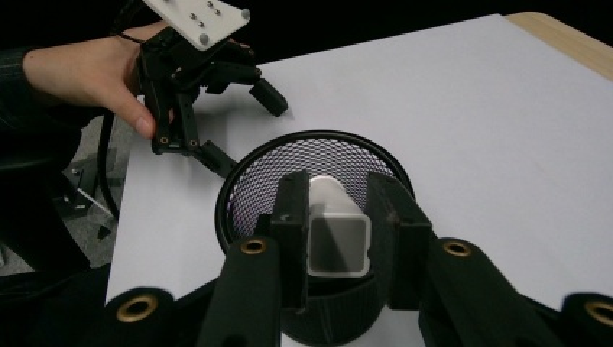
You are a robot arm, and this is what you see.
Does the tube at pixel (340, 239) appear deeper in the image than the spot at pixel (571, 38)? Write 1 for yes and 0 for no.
0
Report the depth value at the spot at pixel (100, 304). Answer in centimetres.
30.3cm
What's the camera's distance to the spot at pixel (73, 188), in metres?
1.102m
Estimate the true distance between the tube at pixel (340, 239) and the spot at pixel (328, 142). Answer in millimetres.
90mm
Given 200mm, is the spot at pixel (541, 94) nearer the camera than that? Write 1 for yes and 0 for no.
0
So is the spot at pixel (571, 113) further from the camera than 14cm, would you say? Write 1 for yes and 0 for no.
1
